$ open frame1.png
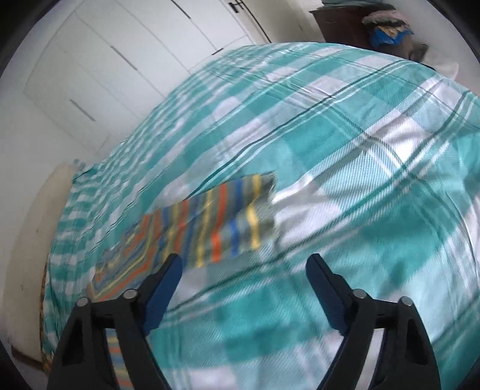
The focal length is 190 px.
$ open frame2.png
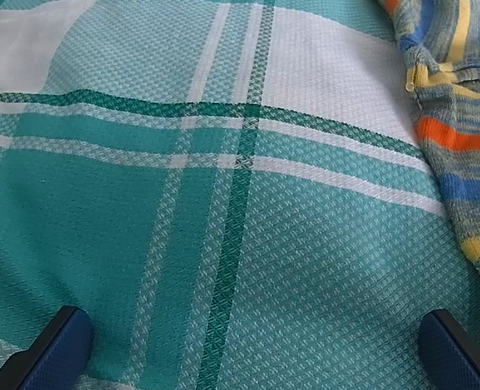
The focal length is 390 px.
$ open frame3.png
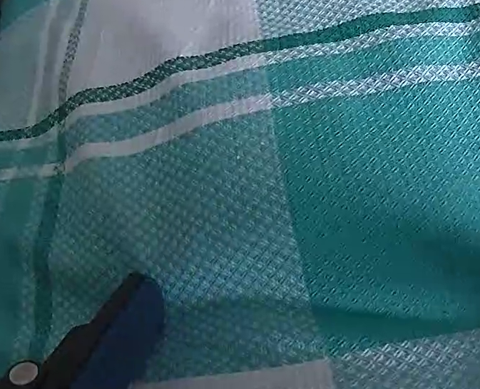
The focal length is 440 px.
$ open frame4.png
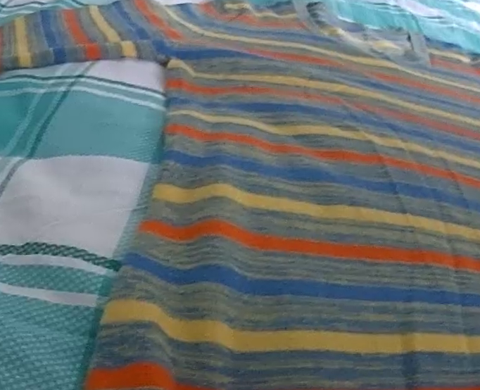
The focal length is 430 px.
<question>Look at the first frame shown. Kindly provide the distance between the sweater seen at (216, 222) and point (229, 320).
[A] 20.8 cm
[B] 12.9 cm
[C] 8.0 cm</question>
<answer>[B] 12.9 cm</answer>
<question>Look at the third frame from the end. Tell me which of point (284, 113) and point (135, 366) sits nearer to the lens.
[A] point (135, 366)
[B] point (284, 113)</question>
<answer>[A] point (135, 366)</answer>
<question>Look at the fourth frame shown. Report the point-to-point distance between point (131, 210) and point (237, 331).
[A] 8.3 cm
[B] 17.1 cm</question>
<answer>[A] 8.3 cm</answer>
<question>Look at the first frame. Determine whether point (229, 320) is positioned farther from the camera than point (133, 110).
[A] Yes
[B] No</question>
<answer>[B] No</answer>
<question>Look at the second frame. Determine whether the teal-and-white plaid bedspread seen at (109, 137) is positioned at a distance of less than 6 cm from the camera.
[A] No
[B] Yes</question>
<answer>[A] No</answer>
